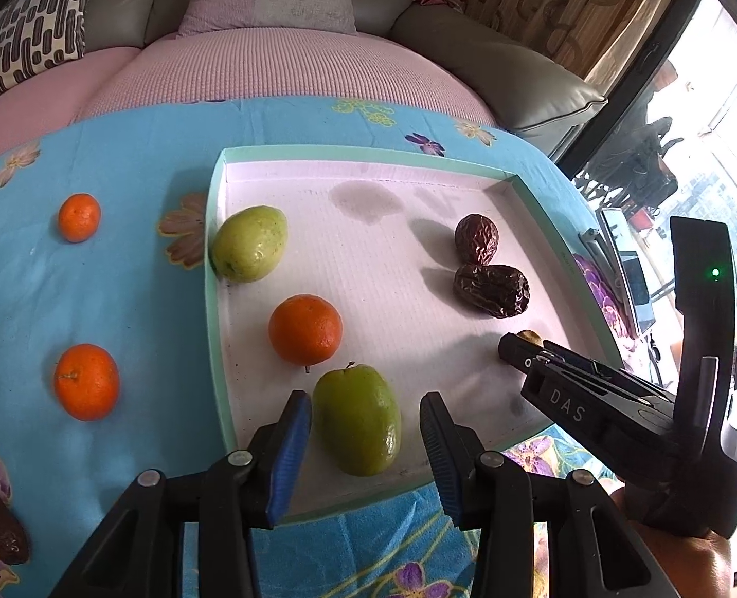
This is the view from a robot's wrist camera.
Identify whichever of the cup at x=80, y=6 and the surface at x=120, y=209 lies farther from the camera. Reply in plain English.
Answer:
The camera can't see the cup from here.
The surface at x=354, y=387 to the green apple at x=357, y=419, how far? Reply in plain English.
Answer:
approx 14 millimetres
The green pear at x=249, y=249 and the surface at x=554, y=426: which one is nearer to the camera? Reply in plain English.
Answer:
I'd say the green pear at x=249, y=249.
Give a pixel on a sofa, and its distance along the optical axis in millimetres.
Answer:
x=275, y=56, 365 millimetres
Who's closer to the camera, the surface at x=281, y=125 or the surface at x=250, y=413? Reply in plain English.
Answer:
The surface at x=250, y=413 is closest.
